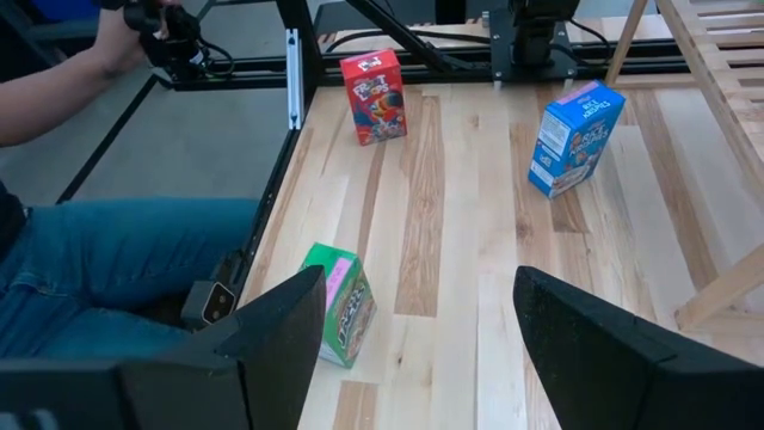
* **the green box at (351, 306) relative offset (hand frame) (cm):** 4.1 left, 14.3 down, 20.7 forward
